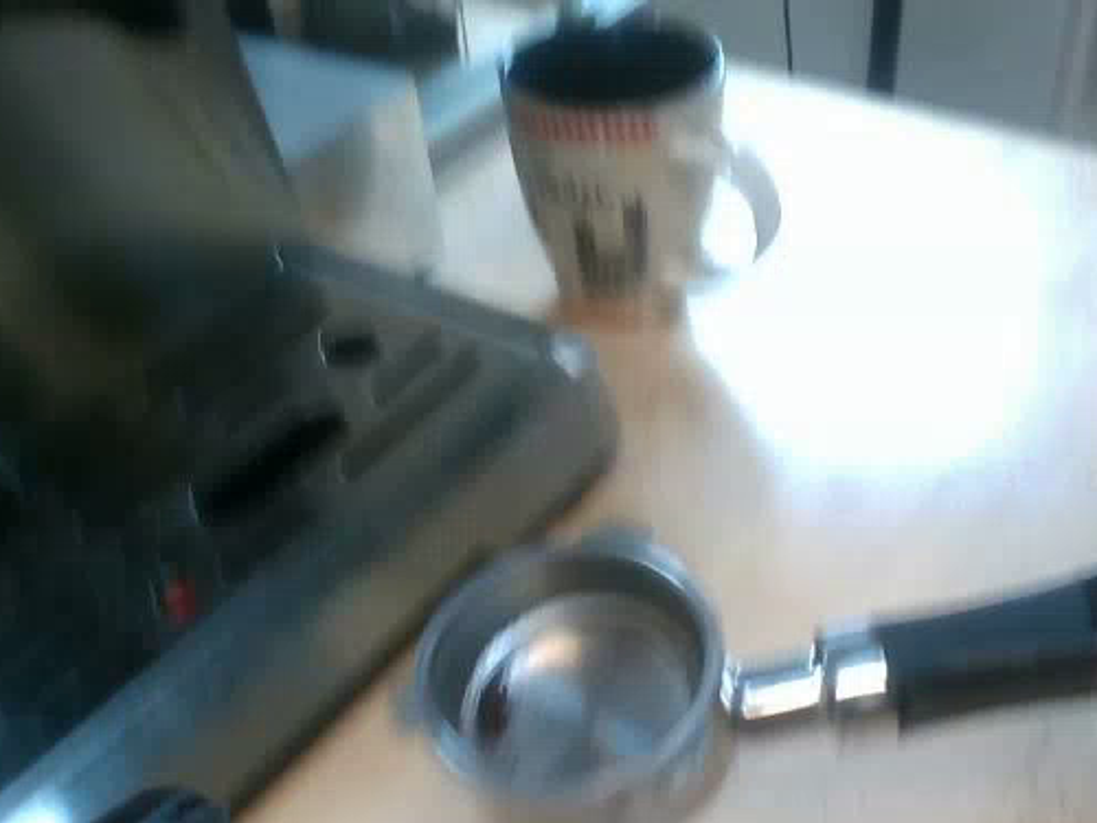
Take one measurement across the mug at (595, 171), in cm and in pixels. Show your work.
Real span ≈ 8.0 cm
Opposite edges: (524, 199), (721, 123)
Span in the image = √((721 − 524)² + (199 − 123)²) = 211 px
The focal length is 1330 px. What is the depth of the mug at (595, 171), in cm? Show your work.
Distance = focal length × real span ÷ span in the image = 1330 × 8.0 ÷ 211 = 50.4 cm
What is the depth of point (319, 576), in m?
0.367
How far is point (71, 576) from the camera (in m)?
0.363
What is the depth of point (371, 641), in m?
0.385
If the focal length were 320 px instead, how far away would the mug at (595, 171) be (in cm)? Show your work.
Distance = focal length × real span ÷ span in the image = 320 × 8.0 ÷ 211 = 12.1 cm
